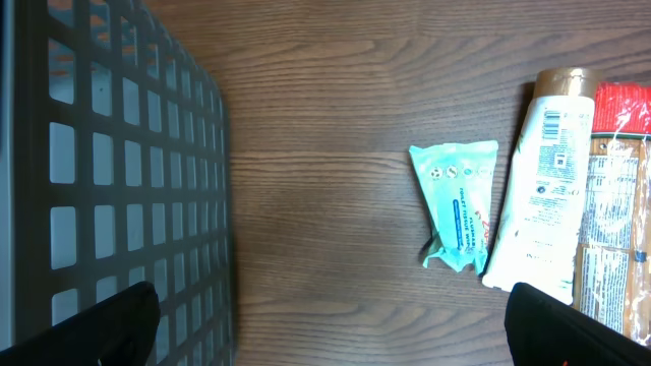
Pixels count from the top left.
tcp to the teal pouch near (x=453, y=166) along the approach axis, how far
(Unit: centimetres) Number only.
22.0
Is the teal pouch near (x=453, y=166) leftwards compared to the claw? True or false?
False.
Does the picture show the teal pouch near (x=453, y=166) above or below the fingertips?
Above.
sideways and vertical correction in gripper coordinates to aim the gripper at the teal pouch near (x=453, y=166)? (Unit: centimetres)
right: 12.1 / down: 5.1
